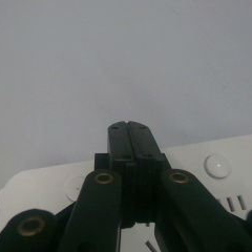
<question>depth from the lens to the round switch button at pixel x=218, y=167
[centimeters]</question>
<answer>I'd say 13.6 centimeters.</answer>
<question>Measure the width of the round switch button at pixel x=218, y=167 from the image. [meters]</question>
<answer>Roughly 0.015 meters.</answer>
